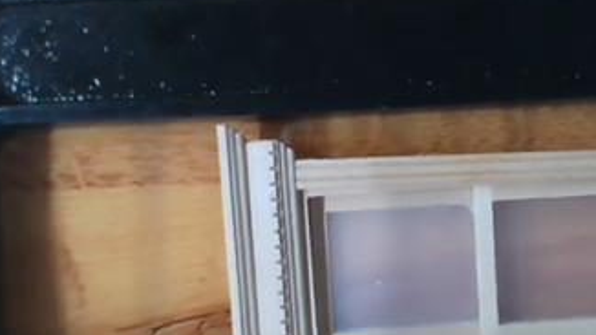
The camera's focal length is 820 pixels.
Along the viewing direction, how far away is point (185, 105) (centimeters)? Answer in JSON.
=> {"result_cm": 25.6}
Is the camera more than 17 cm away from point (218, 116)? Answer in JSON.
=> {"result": true}
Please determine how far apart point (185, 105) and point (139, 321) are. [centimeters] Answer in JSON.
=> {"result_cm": 7.2}
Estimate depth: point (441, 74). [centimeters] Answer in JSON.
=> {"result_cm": 25.6}
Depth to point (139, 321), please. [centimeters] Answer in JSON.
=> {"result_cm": 26.9}
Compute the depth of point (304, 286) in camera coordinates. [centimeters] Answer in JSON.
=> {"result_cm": 25.4}
